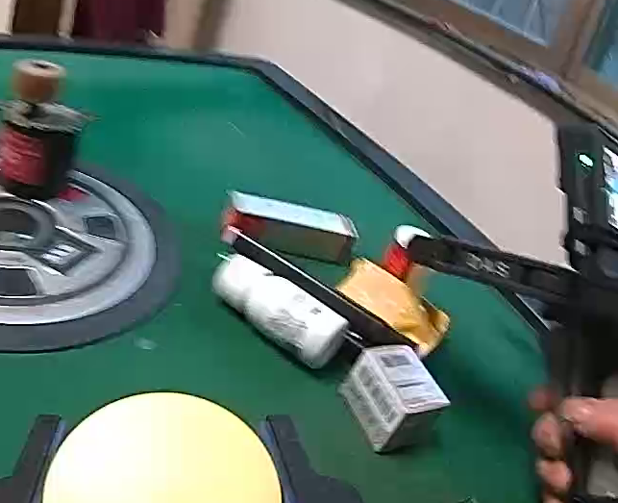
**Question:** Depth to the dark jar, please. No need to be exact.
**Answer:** Estimated at 0.36 m.

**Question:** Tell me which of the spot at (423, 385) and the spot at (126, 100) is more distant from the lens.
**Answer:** That would be the spot at (126, 100).

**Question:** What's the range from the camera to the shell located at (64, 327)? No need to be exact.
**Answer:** The camera can't see the shell from here.

